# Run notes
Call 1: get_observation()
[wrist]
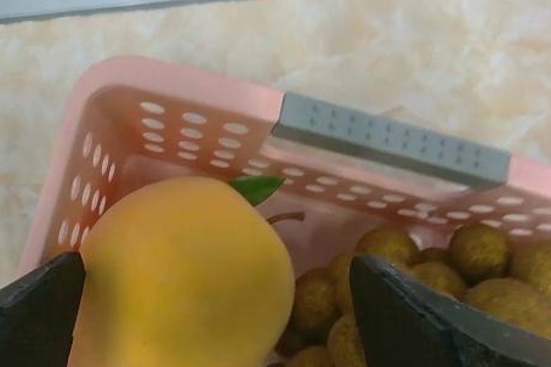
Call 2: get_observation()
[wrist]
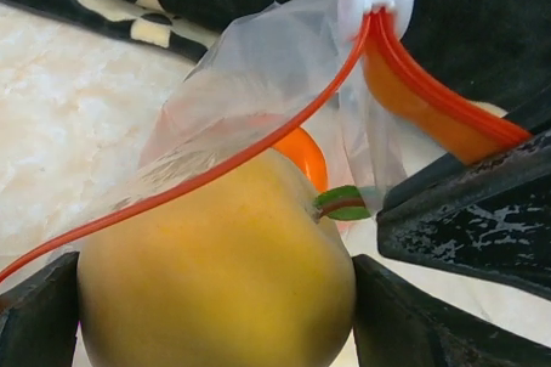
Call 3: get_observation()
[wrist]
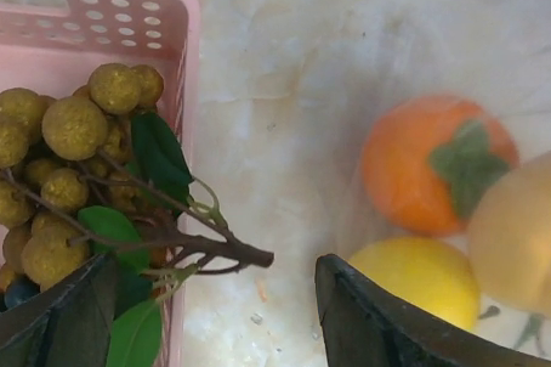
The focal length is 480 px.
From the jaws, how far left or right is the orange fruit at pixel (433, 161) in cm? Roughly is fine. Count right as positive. 11
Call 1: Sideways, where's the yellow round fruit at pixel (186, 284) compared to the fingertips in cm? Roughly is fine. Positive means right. -1
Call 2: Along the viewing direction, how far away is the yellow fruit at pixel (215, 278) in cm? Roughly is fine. 10
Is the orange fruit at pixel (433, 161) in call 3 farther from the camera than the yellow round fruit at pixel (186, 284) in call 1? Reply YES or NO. YES
